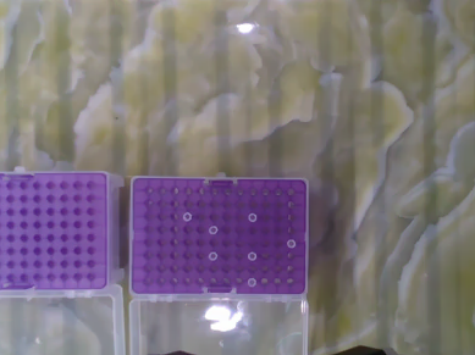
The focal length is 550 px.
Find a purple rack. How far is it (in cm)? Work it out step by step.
Pixel: (219, 228)
Edges: (132, 235), (307, 235)
Span in pixels = 307 − 132 = 175 px
True span ≈ 11.9 cm
Distance from the camera = focal length × true span ÷ span in pixels = 550 × 11.9 ÷ 175 = 37.4 cm
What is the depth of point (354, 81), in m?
0.424
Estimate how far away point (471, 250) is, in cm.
42.5
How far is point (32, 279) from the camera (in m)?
0.376
